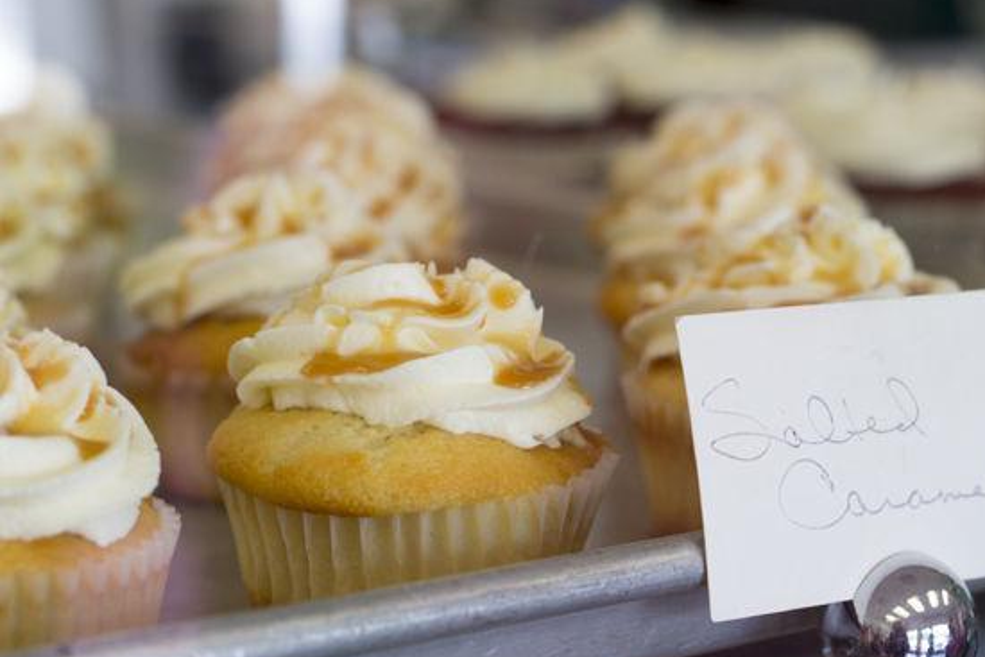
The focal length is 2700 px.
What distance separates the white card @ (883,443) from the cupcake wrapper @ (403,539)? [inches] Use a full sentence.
Going straight from the white card @ (883,443) to the cupcake wrapper @ (403,539) covers 3.6 inches.
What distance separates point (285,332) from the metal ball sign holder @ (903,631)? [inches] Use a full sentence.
Going straight from point (285,332) to the metal ball sign holder @ (903,631) covers 5.0 inches.
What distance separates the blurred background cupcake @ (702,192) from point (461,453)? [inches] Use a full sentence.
Going straight from the blurred background cupcake @ (702,192) to point (461,453) covers 8.0 inches.
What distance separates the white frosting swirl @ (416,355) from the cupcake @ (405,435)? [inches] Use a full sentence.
Going straight from the white frosting swirl @ (416,355) to the cupcake @ (405,435) covers 0.6 inches.
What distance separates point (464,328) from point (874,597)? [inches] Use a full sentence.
Going straight from point (464,328) to point (874,597) covers 3.6 inches.
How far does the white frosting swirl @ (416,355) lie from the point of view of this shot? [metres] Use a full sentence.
Along the camera's viewing axis, the white frosting swirl @ (416,355) is 0.492 metres out.
